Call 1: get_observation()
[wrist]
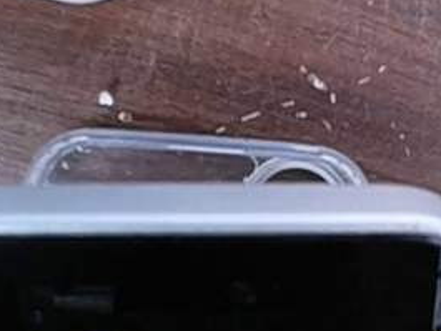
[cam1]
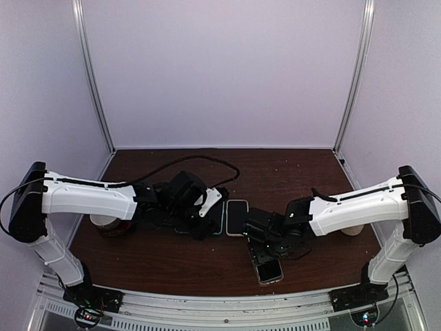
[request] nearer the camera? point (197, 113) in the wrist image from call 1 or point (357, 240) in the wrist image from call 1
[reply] Point (357, 240) in the wrist image from call 1.
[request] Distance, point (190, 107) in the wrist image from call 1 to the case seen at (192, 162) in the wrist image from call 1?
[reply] Approx. 0.5 inches.
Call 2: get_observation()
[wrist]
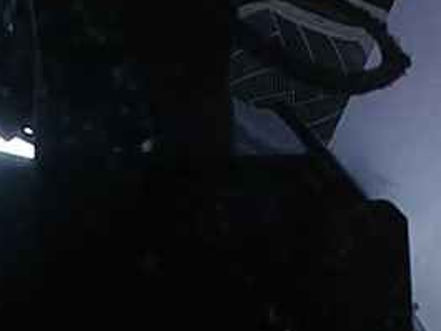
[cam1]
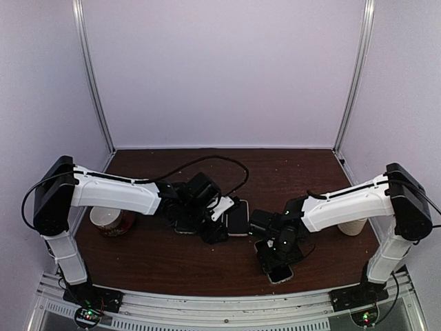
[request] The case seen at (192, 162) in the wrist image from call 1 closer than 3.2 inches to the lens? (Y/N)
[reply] N.
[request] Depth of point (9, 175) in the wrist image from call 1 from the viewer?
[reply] Approx. 4.8 inches.
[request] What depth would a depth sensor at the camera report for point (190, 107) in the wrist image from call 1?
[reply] Approx. 5.0 inches.
